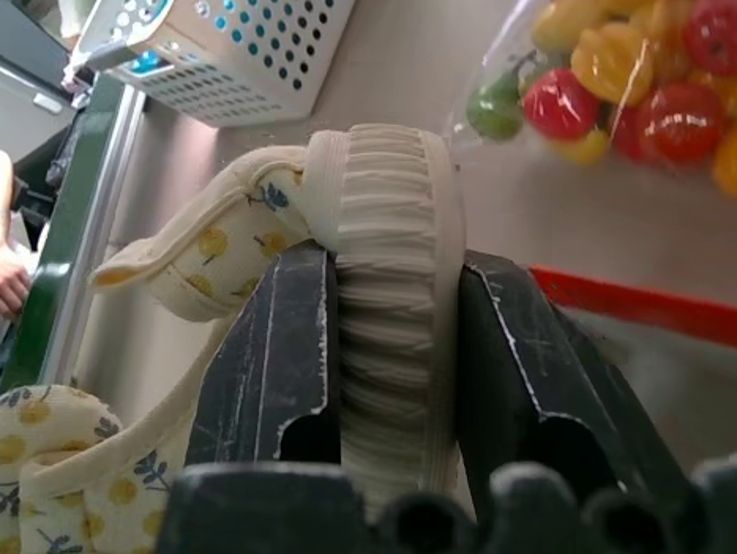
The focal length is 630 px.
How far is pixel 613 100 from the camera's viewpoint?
0.803 ft

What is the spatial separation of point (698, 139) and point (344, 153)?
0.183 m

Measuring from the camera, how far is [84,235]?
1.765 feet

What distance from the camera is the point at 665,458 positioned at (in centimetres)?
6.9

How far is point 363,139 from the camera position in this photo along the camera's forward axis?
9.9cm

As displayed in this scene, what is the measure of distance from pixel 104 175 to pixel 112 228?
0.078 meters

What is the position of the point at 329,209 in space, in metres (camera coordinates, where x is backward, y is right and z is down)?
(-0.092, -0.006, -0.010)

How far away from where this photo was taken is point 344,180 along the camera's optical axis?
0.305 ft

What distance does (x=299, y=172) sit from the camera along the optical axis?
0.327 feet

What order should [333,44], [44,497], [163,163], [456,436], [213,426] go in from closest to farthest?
[213,426] < [456,436] < [44,497] < [333,44] < [163,163]

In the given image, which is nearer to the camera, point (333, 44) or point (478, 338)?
point (478, 338)

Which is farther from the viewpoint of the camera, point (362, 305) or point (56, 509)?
point (56, 509)

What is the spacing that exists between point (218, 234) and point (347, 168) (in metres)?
0.032

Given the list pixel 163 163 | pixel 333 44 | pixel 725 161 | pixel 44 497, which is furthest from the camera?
pixel 163 163

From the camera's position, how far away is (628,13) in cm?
24.9

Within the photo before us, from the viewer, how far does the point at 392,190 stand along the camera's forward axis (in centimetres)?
9.1

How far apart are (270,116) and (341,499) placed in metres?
0.468

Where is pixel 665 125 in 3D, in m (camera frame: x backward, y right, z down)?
(-0.234, 0.110, -0.057)

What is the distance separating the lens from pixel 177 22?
1.246 ft

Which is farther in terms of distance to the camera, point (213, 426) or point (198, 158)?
point (198, 158)

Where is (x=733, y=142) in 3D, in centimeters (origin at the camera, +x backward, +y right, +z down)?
(-22.2, 12.8, -4.8)

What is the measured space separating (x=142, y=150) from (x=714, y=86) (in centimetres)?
57.6

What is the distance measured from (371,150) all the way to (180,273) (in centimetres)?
4.8
